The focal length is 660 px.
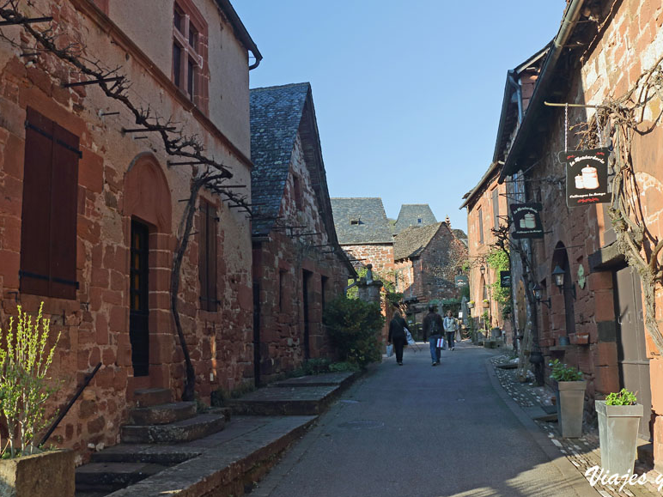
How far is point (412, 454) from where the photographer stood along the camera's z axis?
282 inches

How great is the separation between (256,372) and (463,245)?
116 ft

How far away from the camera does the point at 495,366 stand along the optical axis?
16805mm

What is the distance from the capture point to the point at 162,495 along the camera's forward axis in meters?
4.28

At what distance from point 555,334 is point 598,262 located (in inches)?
155

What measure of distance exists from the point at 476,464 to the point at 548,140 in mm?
5676

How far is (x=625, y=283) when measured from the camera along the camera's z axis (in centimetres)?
732

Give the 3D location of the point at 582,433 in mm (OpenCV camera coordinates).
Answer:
(3091, 2272, 8048)

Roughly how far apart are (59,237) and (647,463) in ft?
19.3

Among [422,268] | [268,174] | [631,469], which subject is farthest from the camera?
[422,268]

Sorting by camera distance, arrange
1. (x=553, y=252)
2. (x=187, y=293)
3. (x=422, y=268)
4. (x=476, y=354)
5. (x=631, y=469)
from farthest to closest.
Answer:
(x=422, y=268)
(x=476, y=354)
(x=553, y=252)
(x=187, y=293)
(x=631, y=469)

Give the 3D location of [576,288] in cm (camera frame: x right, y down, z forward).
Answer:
(340, 56, 914)

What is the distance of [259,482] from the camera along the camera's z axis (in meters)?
6.19

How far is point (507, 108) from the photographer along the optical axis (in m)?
15.9

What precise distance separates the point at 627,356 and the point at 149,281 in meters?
5.69

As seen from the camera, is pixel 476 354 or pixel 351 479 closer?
pixel 351 479

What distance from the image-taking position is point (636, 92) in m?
6.35

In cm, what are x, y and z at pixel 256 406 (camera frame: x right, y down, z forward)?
(-107, 226, 941)

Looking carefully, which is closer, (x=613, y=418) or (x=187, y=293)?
(x=613, y=418)

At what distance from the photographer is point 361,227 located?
1852 inches

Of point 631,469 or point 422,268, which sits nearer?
point 631,469

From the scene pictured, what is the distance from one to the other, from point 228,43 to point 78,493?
26.1 ft

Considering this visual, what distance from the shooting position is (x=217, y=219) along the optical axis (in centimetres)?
1001
